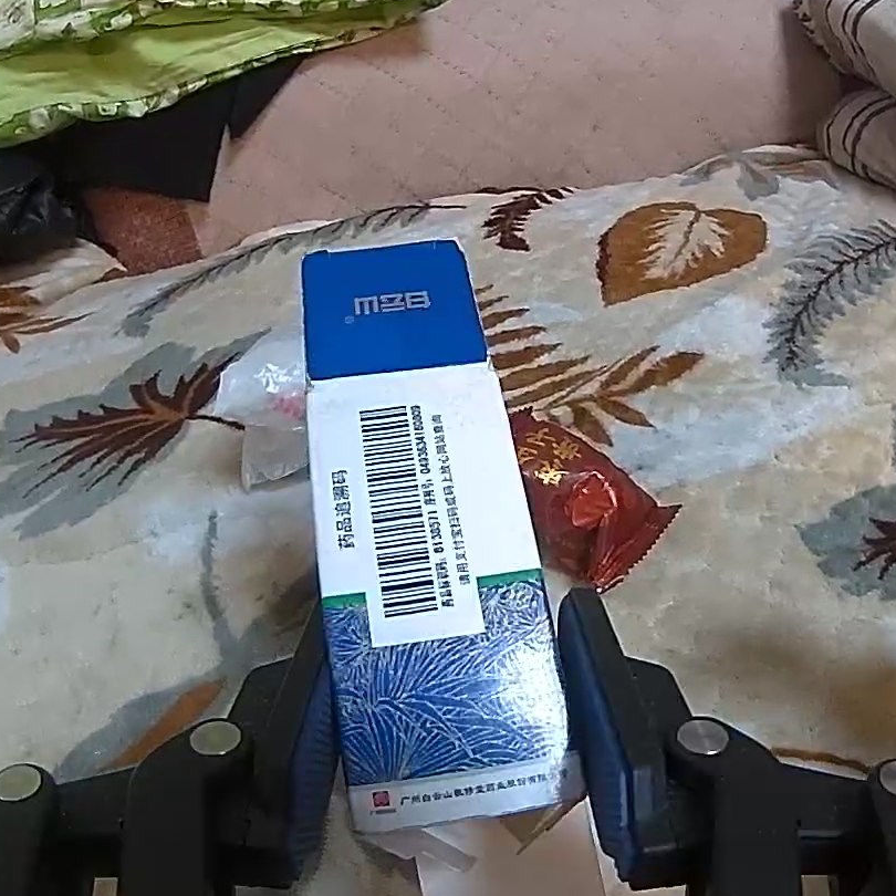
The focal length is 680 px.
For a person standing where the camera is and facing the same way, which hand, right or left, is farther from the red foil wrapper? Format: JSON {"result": "left"}
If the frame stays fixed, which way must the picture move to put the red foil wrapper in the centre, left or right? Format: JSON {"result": "left"}
